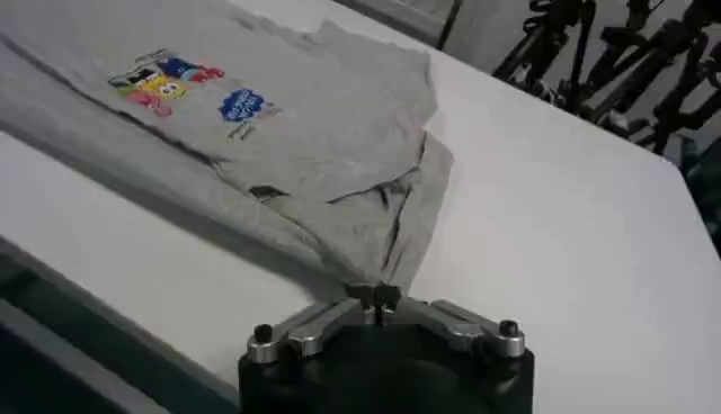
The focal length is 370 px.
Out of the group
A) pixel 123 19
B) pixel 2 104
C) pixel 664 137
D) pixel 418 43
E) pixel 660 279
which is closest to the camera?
pixel 2 104

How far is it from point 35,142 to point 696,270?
0.621 m

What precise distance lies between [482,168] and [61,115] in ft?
1.279

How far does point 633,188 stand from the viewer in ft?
1.579

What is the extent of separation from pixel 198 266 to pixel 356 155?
174 millimetres

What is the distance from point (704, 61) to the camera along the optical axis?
955 mm

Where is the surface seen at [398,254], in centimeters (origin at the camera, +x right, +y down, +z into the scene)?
(2.5, 3.1, 28.4)

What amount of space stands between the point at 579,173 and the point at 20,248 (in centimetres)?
54.0

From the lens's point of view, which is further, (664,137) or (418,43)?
(664,137)

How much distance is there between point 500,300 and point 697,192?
1.030 metres

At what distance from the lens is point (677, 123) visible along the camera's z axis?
3.487 feet

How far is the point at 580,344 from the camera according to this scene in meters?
0.281

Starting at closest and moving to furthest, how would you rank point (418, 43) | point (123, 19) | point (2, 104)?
1. point (2, 104)
2. point (123, 19)
3. point (418, 43)

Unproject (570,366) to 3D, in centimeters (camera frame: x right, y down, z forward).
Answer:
(14.8, 10.9, 26.6)

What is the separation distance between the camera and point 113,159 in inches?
10.85

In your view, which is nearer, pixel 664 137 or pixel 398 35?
pixel 398 35

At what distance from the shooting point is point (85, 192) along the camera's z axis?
25.5 cm

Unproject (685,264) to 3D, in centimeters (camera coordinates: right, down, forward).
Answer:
(34.3, 5.4, 39.4)

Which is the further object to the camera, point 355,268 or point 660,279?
point 660,279

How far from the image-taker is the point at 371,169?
341 millimetres

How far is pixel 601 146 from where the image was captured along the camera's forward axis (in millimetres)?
544

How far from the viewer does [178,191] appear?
27.0 centimetres

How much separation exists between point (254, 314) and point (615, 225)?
1.287 feet
